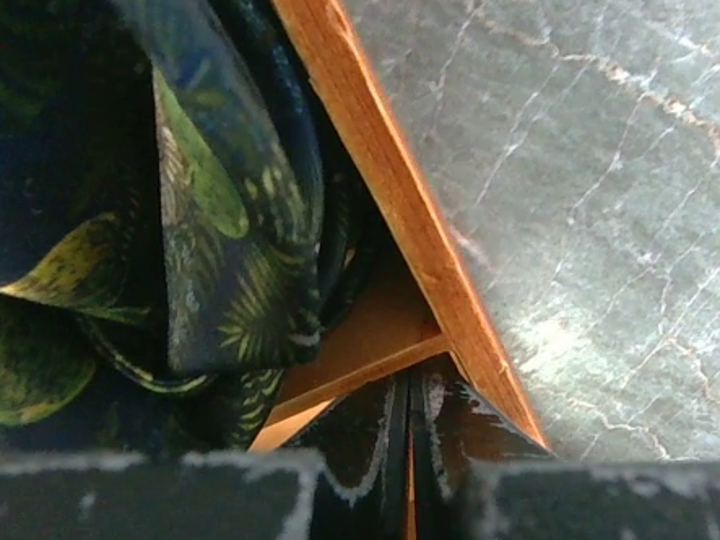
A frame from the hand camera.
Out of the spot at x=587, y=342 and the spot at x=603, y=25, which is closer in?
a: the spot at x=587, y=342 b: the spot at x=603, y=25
b: the spot at x=603, y=25
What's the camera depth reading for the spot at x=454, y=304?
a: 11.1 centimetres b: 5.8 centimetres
a: 11.1 centimetres
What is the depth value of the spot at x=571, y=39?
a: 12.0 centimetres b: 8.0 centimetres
a: 12.0 centimetres
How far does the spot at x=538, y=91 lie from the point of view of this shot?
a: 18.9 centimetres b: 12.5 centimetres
b: 12.5 centimetres
